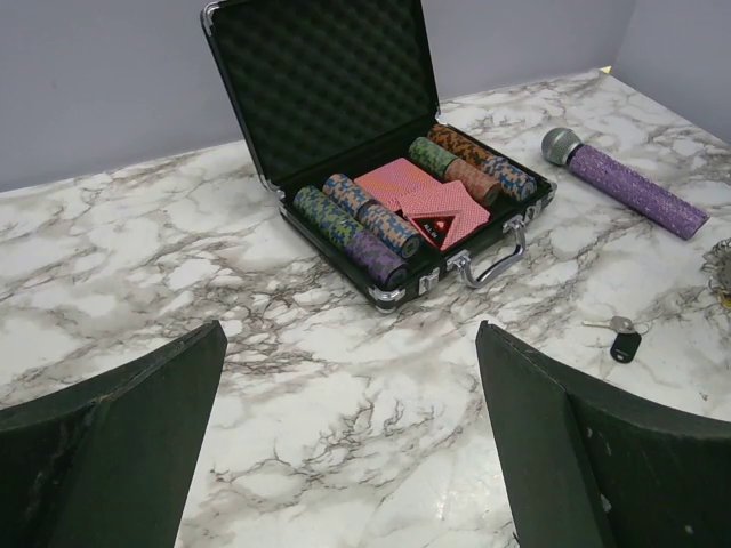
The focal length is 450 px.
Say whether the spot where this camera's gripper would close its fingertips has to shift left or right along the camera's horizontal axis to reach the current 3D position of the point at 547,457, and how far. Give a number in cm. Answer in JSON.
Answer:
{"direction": "right", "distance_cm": 4.4}

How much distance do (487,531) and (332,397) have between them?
0.168 metres

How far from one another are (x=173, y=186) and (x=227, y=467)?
0.411m

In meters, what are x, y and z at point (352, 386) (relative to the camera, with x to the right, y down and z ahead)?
(-0.015, 0.101, 0.424)

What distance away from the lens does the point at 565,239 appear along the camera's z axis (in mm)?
562

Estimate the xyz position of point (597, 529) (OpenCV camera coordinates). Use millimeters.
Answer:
(38, 42, 74)

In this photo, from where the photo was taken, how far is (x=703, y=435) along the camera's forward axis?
5.7cm

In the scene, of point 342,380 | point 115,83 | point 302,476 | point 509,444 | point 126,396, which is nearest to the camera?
point 126,396

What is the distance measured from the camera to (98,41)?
54.2 centimetres

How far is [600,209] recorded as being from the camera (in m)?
0.600

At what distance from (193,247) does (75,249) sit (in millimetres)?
143

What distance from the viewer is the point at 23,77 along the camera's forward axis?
1.761 feet

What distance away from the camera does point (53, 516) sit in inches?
2.79

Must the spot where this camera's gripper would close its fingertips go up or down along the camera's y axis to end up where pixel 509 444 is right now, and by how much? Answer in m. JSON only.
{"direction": "down", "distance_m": 0.026}

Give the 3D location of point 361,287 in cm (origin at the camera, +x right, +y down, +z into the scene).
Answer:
(-0.8, 0.8, 47.8)

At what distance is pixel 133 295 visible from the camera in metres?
0.494

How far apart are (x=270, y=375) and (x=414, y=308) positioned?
166 millimetres

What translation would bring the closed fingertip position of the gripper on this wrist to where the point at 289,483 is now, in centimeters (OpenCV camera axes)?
(-5.9, 14.9, 21.7)

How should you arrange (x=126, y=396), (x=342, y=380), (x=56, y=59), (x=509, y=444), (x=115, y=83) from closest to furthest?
(x=126, y=396), (x=509, y=444), (x=342, y=380), (x=56, y=59), (x=115, y=83)

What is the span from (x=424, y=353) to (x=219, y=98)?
1.574 feet

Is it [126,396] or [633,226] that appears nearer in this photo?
[126,396]

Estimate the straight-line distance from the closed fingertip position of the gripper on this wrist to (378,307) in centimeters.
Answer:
32.4

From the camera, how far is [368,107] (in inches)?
24.11

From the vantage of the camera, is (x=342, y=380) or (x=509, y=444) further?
(x=342, y=380)

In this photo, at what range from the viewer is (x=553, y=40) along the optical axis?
0.815 meters

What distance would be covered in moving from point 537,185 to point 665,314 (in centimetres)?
21.7
